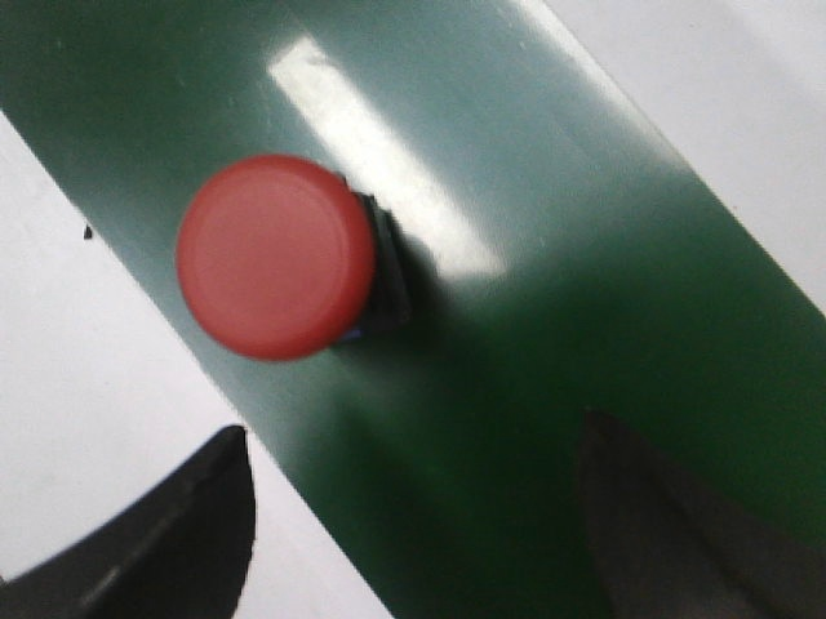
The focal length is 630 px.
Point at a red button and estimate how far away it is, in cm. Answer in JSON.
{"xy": [276, 261], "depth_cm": 10.6}
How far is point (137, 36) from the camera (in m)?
0.20
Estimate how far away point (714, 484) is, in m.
0.18
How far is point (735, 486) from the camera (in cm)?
17.9
